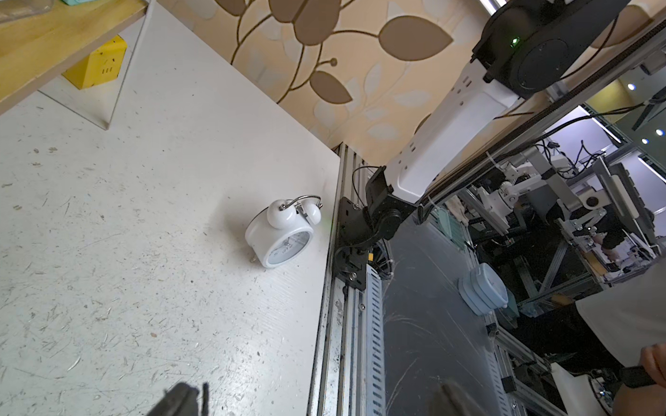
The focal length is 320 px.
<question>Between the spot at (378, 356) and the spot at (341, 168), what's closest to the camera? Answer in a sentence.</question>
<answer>Between the spot at (378, 356) and the spot at (341, 168), the one that comes first in depth is the spot at (378, 356).</answer>
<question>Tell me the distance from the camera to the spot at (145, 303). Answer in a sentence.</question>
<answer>The camera's distance to the spot at (145, 303) comes out to 0.306 m.</answer>
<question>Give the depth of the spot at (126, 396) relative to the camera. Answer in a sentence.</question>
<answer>In this image, the depth of the spot at (126, 396) is roughly 0.257 m.</answer>
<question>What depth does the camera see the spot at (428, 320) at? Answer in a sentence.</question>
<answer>The camera's distance to the spot at (428, 320) comes out to 0.636 m.</answer>
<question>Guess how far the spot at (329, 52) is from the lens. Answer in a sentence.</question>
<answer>The spot at (329, 52) sits 0.717 m from the camera.</answer>
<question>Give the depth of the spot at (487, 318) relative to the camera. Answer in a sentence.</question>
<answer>The spot at (487, 318) has a depth from the camera of 0.831 m.</answer>
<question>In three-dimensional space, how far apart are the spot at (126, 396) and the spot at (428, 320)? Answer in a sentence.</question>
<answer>The segment joining the spot at (126, 396) and the spot at (428, 320) has a length of 0.531 m.</answer>
